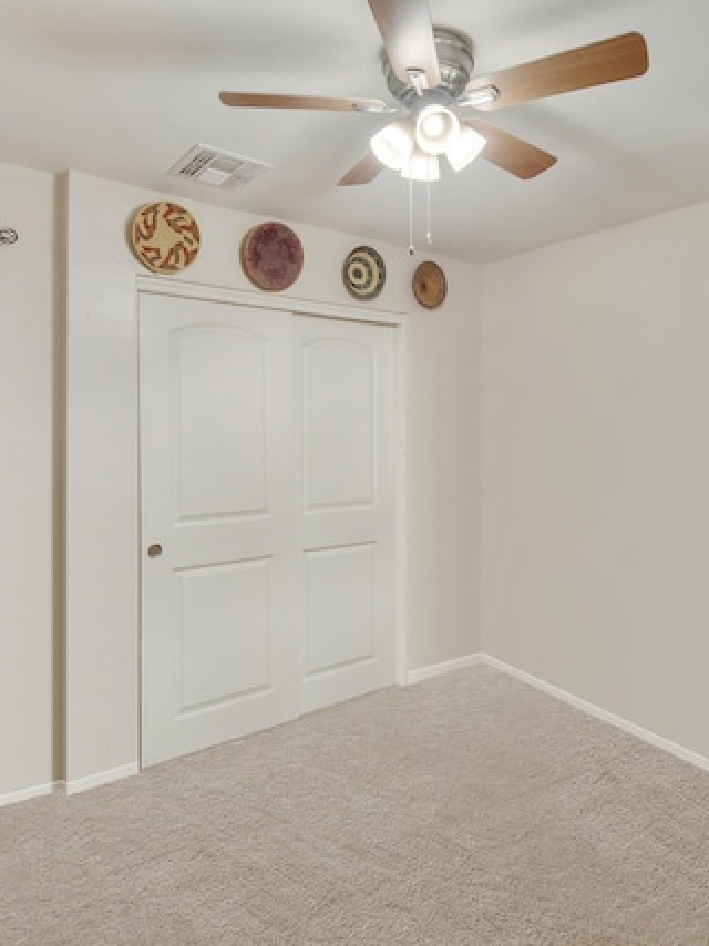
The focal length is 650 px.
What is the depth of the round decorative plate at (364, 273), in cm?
328.9
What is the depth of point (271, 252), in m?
2.959
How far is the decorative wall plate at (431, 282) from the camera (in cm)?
356.4
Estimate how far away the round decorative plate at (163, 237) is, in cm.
266.0
